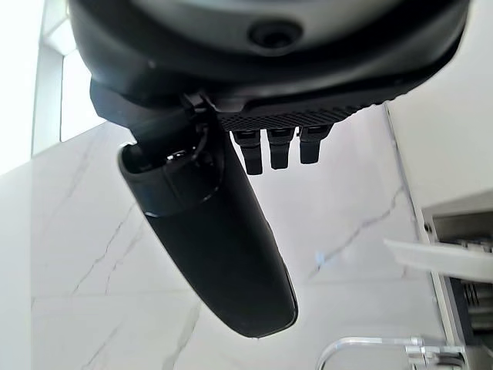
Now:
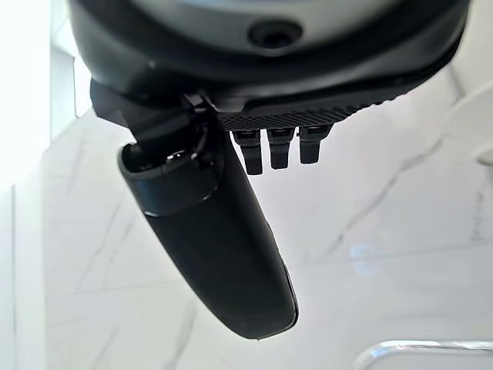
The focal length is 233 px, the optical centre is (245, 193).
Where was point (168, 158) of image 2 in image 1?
on the gripper
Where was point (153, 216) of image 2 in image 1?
on the gripper
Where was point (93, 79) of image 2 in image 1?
on the gripper
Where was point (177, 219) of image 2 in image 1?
on the gripper
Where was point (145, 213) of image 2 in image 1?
on the gripper
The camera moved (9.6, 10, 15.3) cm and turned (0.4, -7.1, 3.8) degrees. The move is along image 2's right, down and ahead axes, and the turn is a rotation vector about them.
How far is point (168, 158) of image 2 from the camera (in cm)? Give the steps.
Match in image 1: it moves with the camera, so can't triangulate
Depth by eye ≈ 6.0 cm
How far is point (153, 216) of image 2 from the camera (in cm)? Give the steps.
Match in image 1: it moves with the camera, so can't triangulate
Depth by eye ≈ 6.2 cm
